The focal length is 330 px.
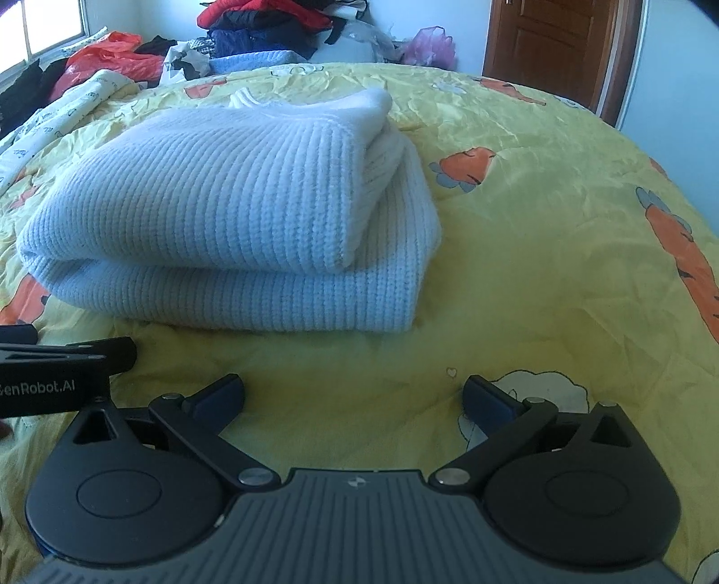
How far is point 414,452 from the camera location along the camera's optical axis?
12.4 cm

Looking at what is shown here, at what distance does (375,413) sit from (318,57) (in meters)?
1.809

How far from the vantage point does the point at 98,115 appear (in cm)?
45.4

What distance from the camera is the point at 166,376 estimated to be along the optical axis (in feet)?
0.460

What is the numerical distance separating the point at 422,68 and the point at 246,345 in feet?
2.272

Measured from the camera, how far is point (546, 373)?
14.3cm

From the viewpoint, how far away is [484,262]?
0.190 metres

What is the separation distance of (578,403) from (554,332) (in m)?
0.042

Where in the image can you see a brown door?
[552,41]

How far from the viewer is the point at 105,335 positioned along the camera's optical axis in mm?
151

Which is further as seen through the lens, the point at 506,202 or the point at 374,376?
the point at 506,202

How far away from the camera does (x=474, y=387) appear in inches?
4.74

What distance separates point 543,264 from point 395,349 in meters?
0.119

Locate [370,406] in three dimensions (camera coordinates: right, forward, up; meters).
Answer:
(0.006, 0.137, -0.044)

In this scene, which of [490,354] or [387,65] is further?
[387,65]

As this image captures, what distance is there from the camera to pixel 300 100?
397 millimetres

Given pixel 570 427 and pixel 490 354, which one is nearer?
pixel 570 427

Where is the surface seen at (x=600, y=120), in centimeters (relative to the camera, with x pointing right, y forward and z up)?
(49.6, 46.5, 36.8)
